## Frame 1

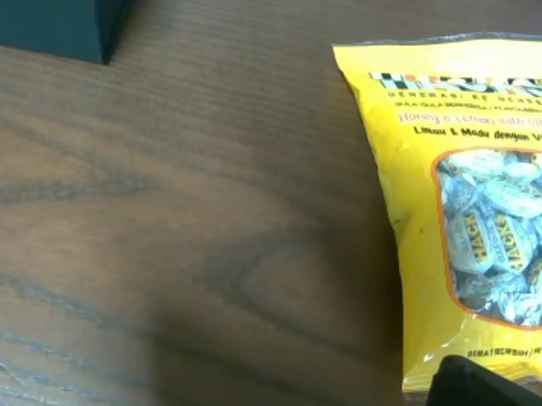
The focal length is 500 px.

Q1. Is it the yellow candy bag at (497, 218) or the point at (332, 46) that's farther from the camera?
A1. The point at (332, 46)

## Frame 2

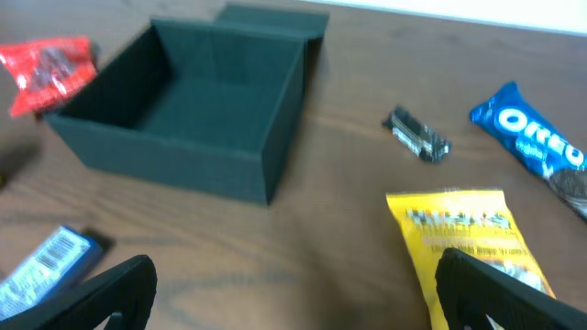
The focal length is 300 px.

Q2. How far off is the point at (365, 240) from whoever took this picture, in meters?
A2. Approx. 0.271 m

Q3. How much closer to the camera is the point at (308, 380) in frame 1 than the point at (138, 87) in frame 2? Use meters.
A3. 0.155 m

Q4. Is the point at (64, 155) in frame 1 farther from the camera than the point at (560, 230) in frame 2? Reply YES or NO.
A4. NO

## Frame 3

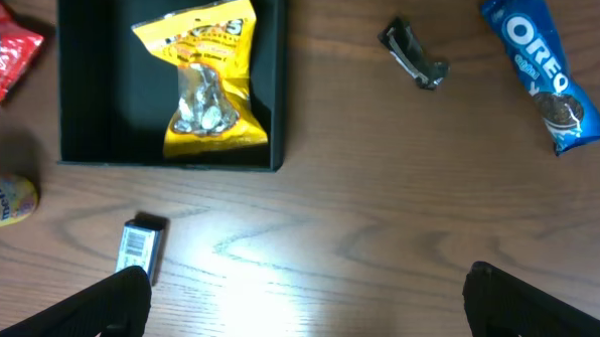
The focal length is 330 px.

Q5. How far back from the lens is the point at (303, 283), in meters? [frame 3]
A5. Approx. 0.378 m

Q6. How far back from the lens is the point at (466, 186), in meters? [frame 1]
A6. Approx. 0.216 m

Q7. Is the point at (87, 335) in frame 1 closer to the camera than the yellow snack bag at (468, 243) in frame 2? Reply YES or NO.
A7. YES

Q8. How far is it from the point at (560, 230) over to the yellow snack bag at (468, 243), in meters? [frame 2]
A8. Approx. 0.117 m

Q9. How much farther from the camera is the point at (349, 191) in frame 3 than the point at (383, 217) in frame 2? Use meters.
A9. 0.084 m

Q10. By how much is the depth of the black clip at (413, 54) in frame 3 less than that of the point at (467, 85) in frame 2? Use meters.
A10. 0.078 m

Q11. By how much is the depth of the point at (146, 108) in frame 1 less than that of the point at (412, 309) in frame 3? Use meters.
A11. 0.144 m

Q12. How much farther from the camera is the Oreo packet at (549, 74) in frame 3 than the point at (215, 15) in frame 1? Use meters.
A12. 0.053 m

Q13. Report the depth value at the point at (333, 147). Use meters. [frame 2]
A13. Approx. 0.342 m

